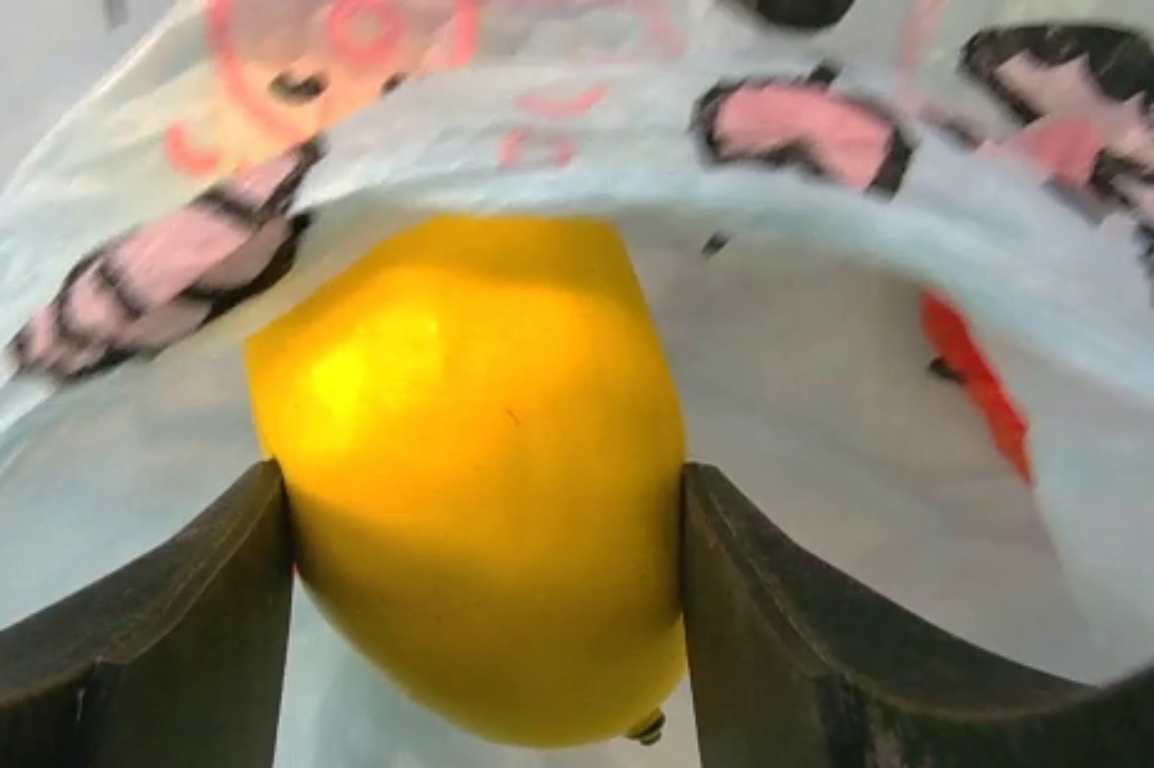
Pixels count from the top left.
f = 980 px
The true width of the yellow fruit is 5.5 cm.
